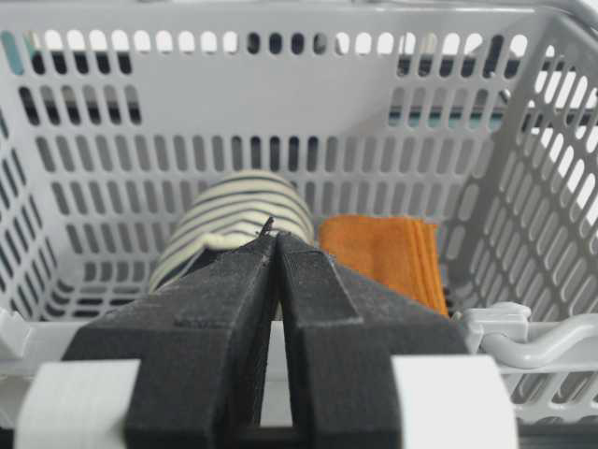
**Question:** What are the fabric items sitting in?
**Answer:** They are sitting in a grey plastic basket with slotted sides.

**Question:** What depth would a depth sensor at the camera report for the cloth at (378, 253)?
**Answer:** 43.7 cm

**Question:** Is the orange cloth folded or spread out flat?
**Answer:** The orange cloth is folded up.

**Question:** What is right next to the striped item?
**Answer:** An orange cloth

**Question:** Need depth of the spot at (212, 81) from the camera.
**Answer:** 40.9 cm

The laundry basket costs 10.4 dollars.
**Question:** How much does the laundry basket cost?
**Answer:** 10.4 dollars

